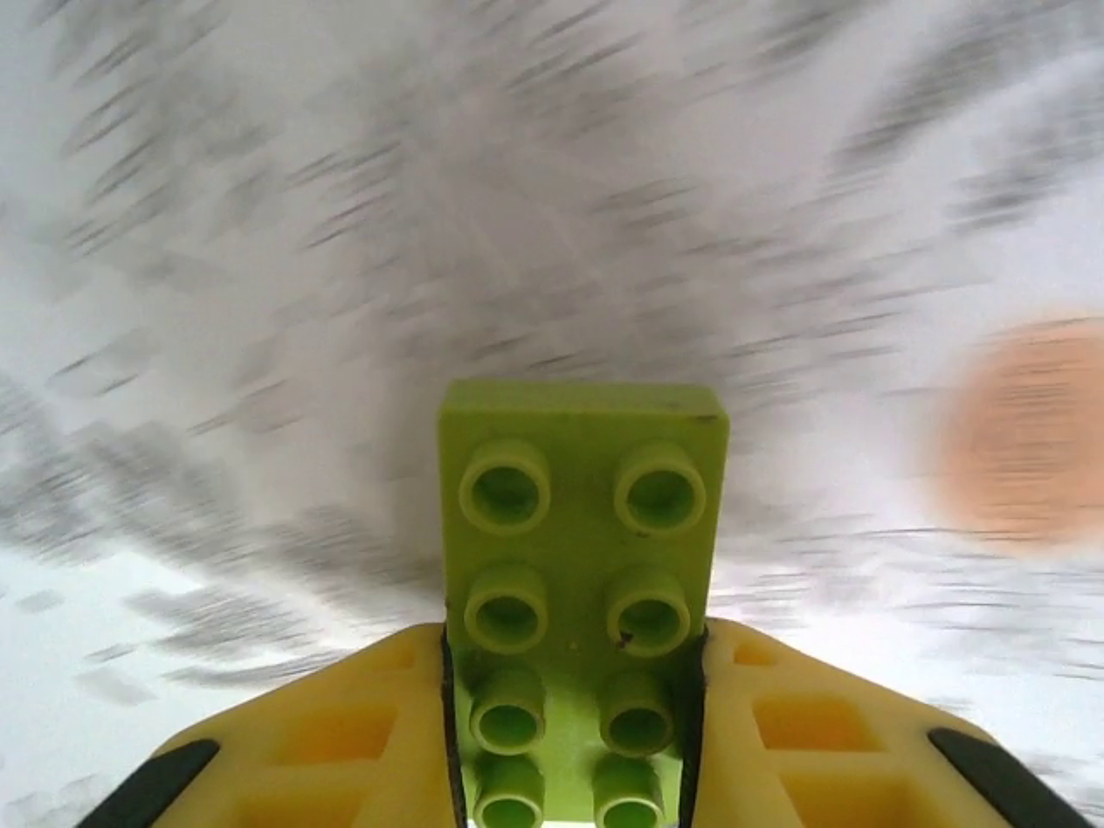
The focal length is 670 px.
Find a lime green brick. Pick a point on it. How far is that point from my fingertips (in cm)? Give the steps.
Where the fingertips would meet: pixel (570, 661), depth ≈ 9.4 cm
Lime green brick: pixel (580, 490), depth ≈ 7.6 cm
Ahead = object depth - fingertip depth = 7.6 - 9.4 = -1.8 cm
Right of the fingertips ≈ 0.1 cm
Down from the fingertips ≈ -2.6 cm
Total distance = √(ahead² + right² + down²) = √((-1.8)² + 0.1² + (-2.6)²) = 3.2 cm
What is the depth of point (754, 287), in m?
0.098
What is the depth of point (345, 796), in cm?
5.7
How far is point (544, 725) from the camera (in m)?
0.083
